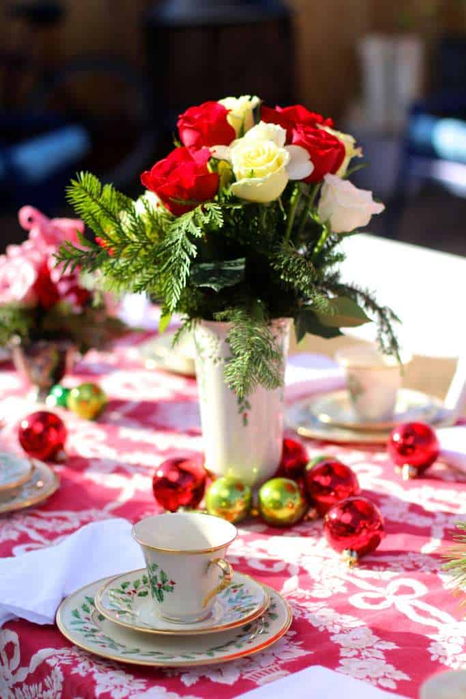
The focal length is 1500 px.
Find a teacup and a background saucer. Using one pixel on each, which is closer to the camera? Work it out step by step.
Teacup: at (185, 561), depth ~ 127.8 cm
Background saucer: at (349, 418), depth ~ 184.4 cm
Comparison: 127.8 < 184.4
Closer: teacup
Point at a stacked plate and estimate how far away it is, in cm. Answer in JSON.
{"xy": [168, 642], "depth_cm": 129.1}
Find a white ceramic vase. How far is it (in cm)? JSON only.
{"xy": [235, 416], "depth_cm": 158.1}
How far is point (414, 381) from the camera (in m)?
2.197
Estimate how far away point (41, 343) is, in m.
1.988
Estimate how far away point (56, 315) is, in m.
1.971
